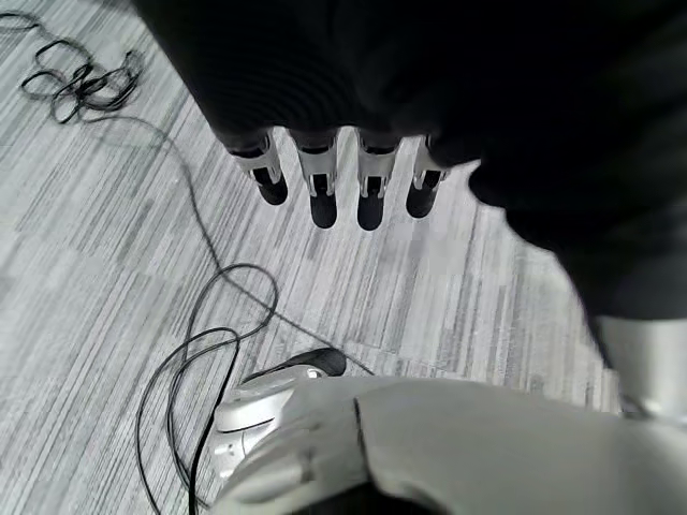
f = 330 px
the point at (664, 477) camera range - 9.2 cm
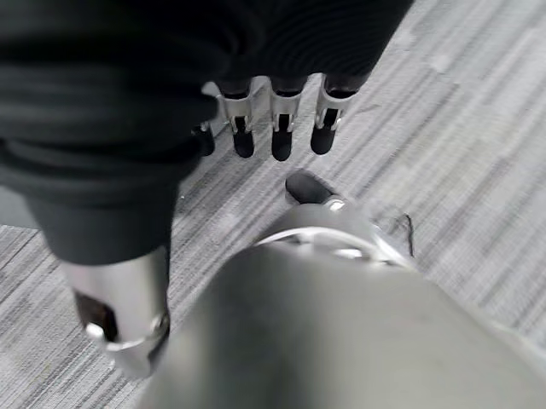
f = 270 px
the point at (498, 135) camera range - 59.4 cm
